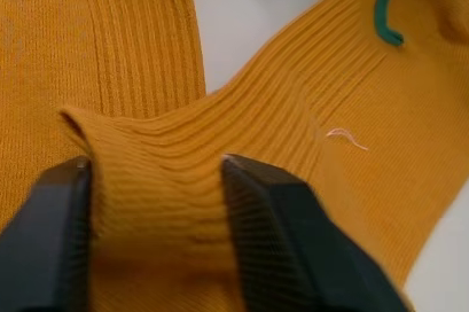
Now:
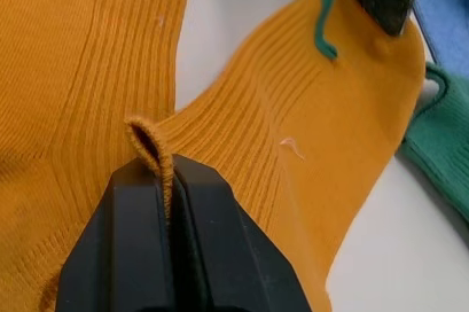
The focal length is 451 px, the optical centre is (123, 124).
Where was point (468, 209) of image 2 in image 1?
out of view
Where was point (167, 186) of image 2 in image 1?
on the gripper
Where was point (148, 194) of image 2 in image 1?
on the gripper
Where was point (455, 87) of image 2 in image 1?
out of view
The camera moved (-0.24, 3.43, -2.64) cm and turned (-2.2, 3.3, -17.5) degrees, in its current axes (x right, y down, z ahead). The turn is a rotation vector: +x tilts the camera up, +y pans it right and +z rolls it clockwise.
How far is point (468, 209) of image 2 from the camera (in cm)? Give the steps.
In image 1: out of view, so can't triangulate
Estimated depth ≈ 18.7 cm
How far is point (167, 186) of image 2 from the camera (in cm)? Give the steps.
In image 1: it moves with the camera, so can't triangulate
Estimated depth ≈ 8.4 cm
